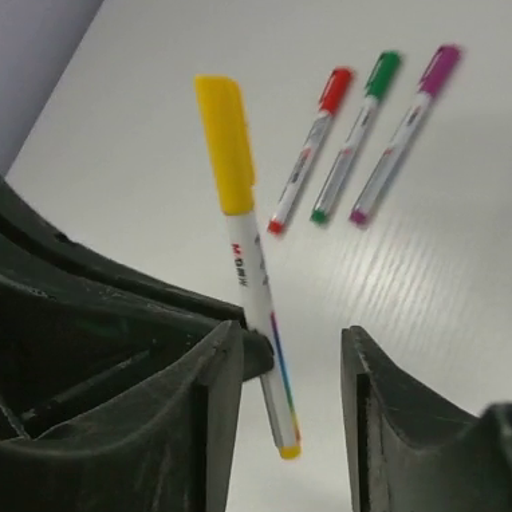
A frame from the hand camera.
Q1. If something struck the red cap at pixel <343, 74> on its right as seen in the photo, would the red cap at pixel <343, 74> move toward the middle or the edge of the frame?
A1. the middle

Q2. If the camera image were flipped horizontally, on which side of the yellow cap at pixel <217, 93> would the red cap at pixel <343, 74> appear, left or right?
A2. left

